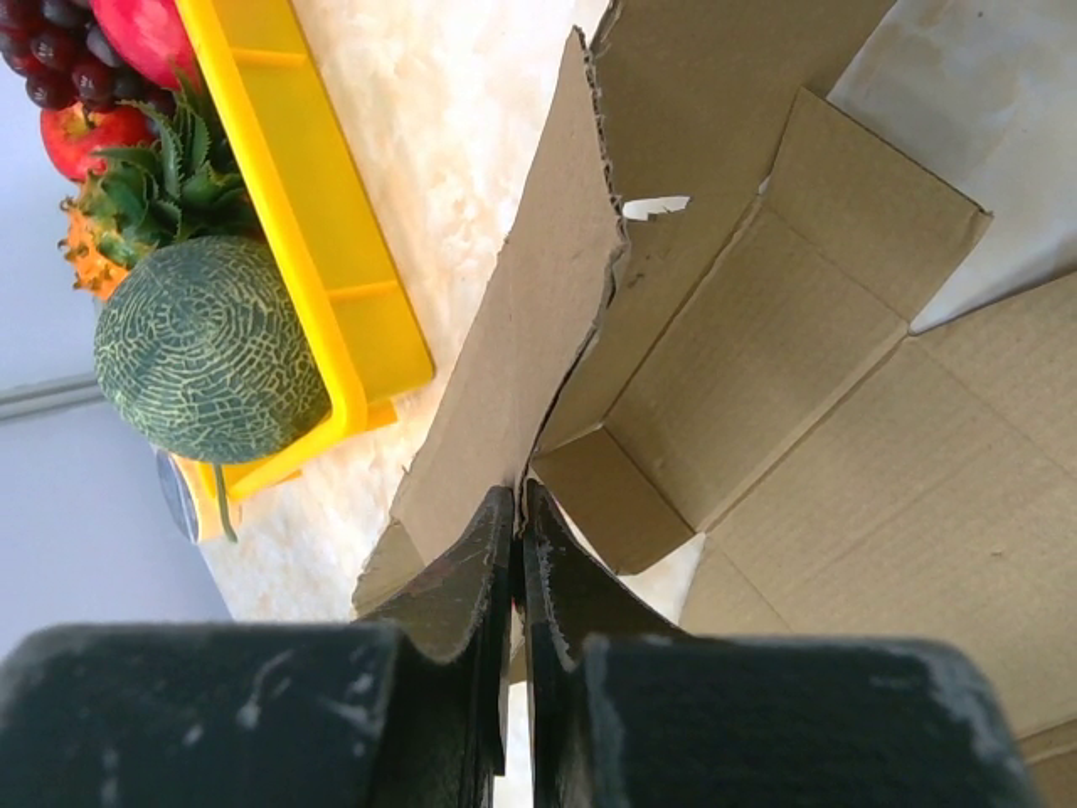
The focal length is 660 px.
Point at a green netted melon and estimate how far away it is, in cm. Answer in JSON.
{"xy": [204, 362], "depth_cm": 30.1}
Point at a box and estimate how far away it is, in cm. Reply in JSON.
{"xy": [709, 369], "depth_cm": 22.0}
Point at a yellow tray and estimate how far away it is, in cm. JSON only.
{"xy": [263, 79], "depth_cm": 31.0}
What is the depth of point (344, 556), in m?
0.478
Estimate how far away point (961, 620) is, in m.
0.186
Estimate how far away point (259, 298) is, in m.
0.313
